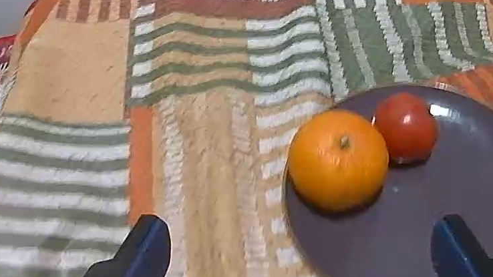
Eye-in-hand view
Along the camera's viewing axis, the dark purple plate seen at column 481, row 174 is 288 mm out.
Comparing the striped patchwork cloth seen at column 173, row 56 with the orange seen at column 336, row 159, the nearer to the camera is the orange.
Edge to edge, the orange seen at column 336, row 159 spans 65 mm.
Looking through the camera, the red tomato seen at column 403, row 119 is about 282 mm away.
